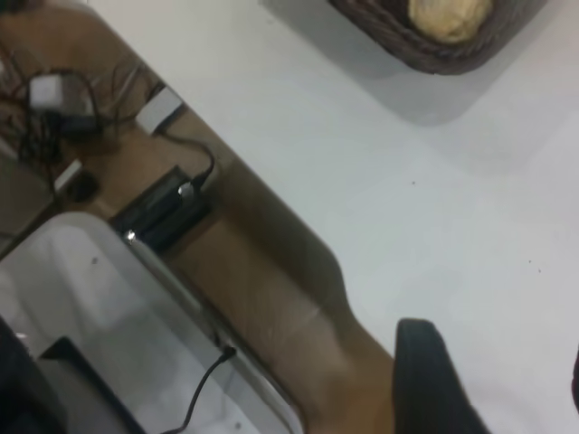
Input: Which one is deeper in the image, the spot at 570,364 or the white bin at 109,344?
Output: white bin at 109,344
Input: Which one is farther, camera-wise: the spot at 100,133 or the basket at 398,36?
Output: spot at 100,133
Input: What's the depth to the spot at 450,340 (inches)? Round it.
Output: 16
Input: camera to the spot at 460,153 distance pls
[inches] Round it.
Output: 17
